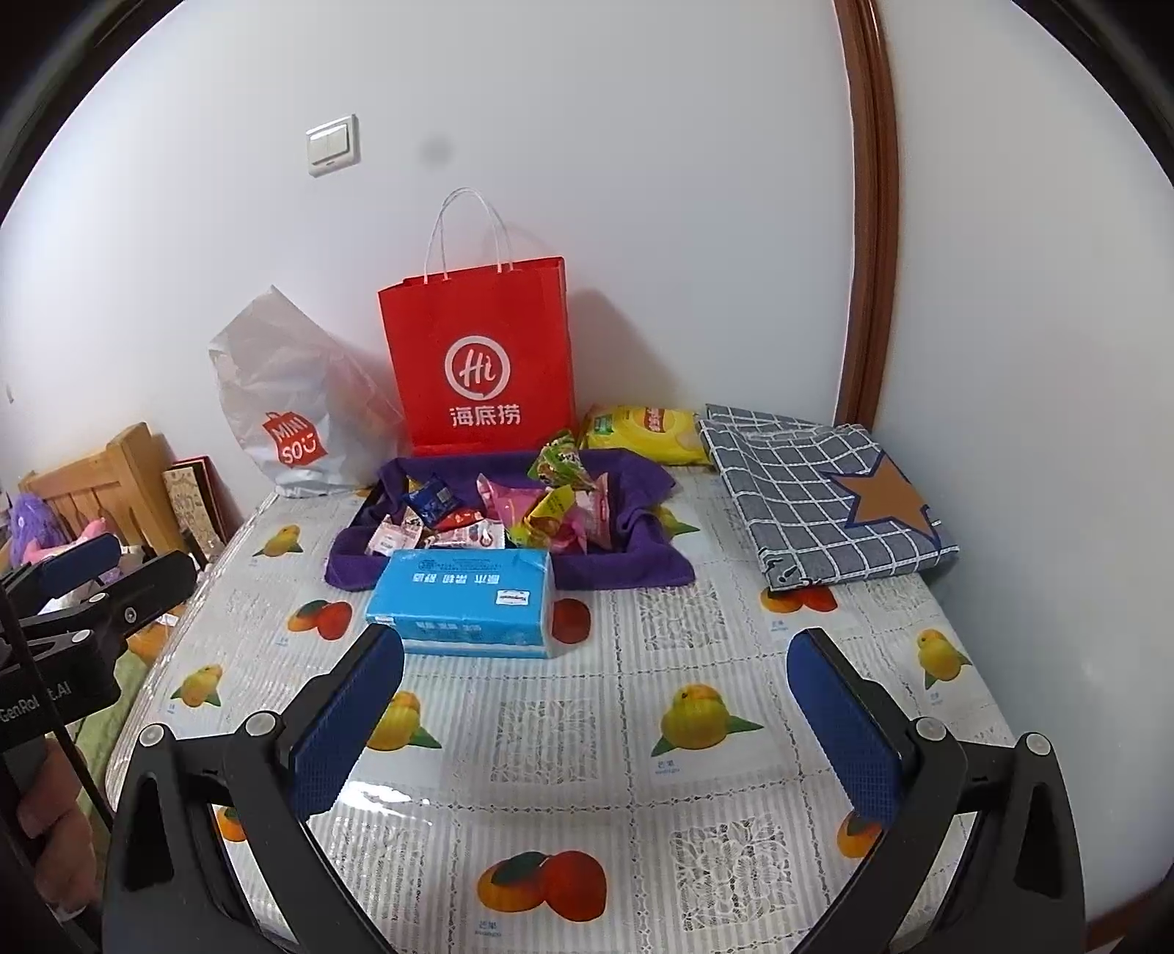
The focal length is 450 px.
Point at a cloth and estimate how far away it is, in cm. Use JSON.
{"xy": [642, 558], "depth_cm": 42.3}
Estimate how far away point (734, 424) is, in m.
0.636
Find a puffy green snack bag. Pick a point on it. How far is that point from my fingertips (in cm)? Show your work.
Where the fingertips would meet: pixel (600, 624), depth ≈ 12.9 cm
Puffy green snack bag: pixel (560, 468), depth ≈ 45.4 cm
Forward = object depth - fingertip depth = 45.4 - 12.9 = 32.5 cm
Right of the fingertips ≈ -3.7 cm
Down from the fingertips ≈ -6.8 cm
Total distance = sqrt(forward^2 + right^2 + down^2) = sqrt(32.5^2 + (-3.7)^2 + (-6.8)^2) = 33.4 cm
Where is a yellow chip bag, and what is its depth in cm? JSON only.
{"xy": [662, 435], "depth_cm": 60.9}
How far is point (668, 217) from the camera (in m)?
0.536
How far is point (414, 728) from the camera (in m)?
0.307
